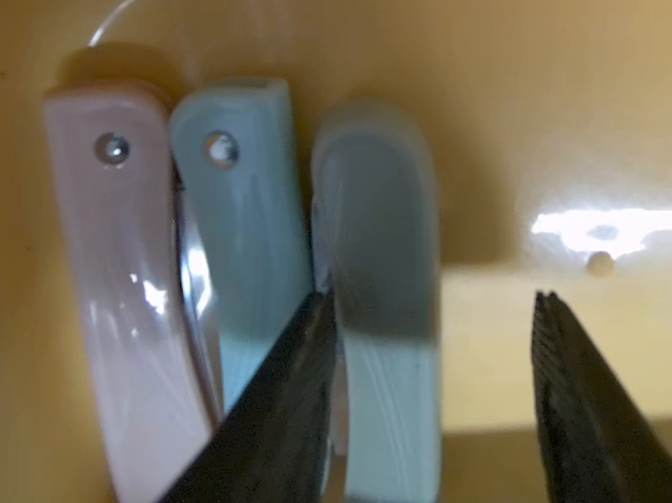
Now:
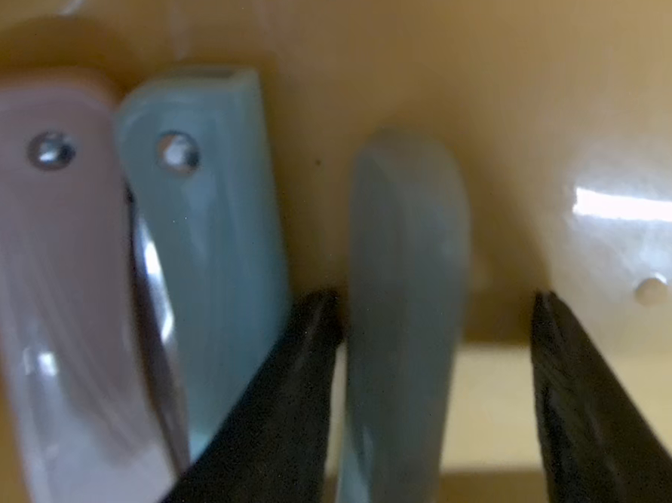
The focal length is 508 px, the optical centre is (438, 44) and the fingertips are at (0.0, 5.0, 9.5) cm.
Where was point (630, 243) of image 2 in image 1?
[580, 223]
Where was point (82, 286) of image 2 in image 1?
[136, 261]
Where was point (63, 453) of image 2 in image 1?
[124, 398]
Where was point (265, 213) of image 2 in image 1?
[289, 200]
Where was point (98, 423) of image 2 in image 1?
[151, 377]
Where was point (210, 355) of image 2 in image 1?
[244, 320]
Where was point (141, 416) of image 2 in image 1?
[183, 376]
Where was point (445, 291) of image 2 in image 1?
[428, 267]
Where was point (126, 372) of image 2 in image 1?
[172, 336]
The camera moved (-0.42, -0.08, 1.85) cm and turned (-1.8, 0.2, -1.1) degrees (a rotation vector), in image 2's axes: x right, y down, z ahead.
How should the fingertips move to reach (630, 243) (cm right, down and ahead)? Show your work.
Match in image 1: (580, 223)
Lens distortion: small
Corrected for the turn = (580, 223) rotated by (1.8, -0.2, 1.1) degrees = (573, 208)
Parallax in x = 573 − 630 = -57 px
Pixels from centre = 573 − 438 = 135 px
Depth = (focal length × move right − pixels from centre × move ahead) ÷ parallax = (508 × (-0.42) − 135 × 1.85) ÷ (-57) = (-213.36 − 249.75) ÷ (-57) = -463.11 ÷ (-57) = 8.1 cm
Right of the camera ≈ 3.1 cm
Down from the camera ≈ 3.0 cm
Offset = (right, down, depth) − fingertips = (3.1, 3.0, 8.1) − (0.0, 5.0, 9.5) = (3.1, -2.0, -1.4) cm
Is that point where the fingertips would close? no
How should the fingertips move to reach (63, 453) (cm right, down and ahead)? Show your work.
Match in image 1: (124, 398)
Lens distortion: small
Corrected for the turn = (124, 398) rotated by (1.8, -0.2, 1.1) degrees = (122, 370)
Parallax in y = 370 − 453 = -83 px
Pixels from centre = 370 − 44 = 326 px
Depth = (focal length × move down − pixels from centre × move ahead) ÷ parallax = (508 × (-0.08) − 326 × 1.85) ÷ (-83) = (-40.64 − 603.1) ÷ (-83) = -643.74 ÷ (-83) = 7.8 cm
Right of the camera ≈ -5.8 cm
Down from the camera ≈ 5.9 cm
Offset = (right, down, depth) − fingertips = (-5.8, 5.9, 7.8) − (0.0, 5.0, 9.5) = (-5.8, 0.9, -1.7) cm
Is that point where the fingertips would close? no
